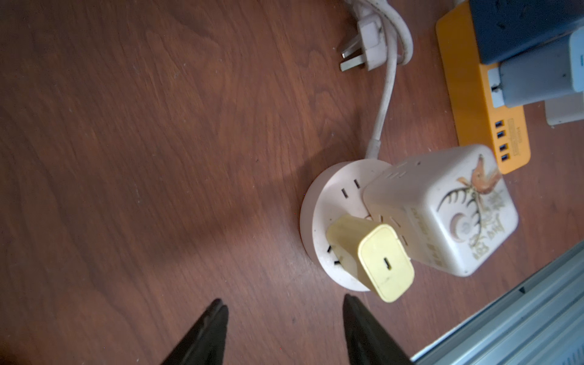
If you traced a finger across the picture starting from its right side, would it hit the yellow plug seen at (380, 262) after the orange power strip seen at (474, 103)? yes
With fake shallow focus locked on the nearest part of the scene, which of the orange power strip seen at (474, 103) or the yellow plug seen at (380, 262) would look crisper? the yellow plug
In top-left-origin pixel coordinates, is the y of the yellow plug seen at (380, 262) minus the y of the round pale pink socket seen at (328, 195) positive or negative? positive
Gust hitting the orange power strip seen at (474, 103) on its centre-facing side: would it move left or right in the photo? right
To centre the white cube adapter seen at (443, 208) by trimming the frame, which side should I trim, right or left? left
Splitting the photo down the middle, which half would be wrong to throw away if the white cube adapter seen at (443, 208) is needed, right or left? right
